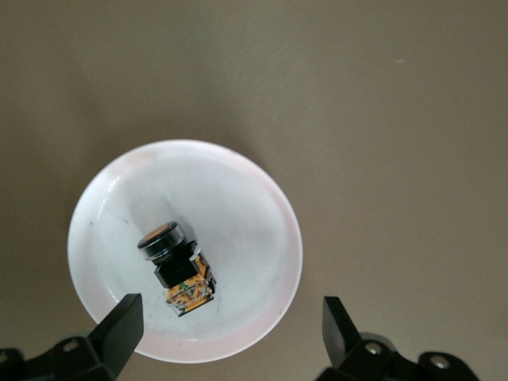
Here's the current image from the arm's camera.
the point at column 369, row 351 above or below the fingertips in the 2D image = below
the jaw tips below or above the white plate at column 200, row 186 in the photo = below
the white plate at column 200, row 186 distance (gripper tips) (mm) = 110
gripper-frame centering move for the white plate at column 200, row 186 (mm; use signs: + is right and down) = (-33, -54)
